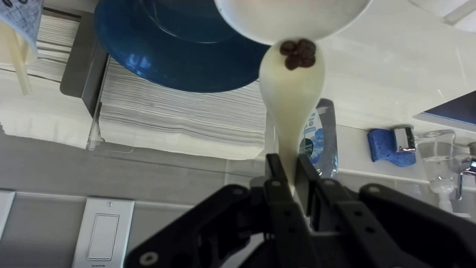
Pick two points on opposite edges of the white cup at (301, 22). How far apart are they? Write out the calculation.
Real span ~ 7.7 cm
Edge pixels: (227, 22), (352, 22)
Apparent span = 352 - 227 = 125 px
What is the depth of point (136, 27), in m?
0.303
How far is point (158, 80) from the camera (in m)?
0.337
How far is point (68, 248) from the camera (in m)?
0.392
